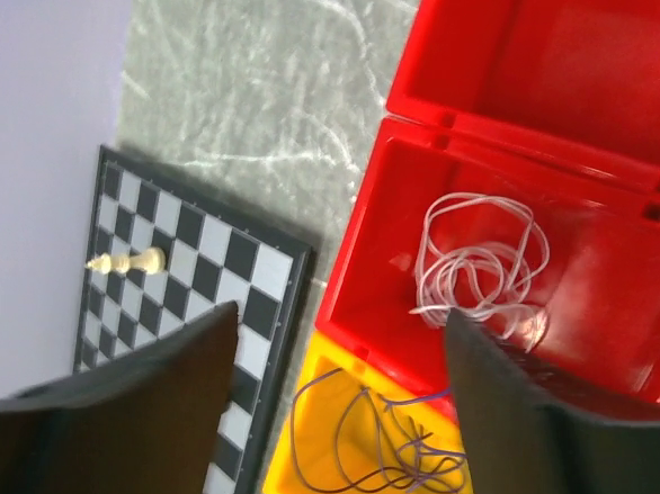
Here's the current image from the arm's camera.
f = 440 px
The separation between the fingertips and the yellow bin located at (295, 490) measures 18.0 cm.
The horizontal offset in the image from the tool tip to the red bin located at (586, 113) is 12.4 cm right.
Relative to the camera, the red bin located at (586, 113) sits at a depth of 23.1 cm.
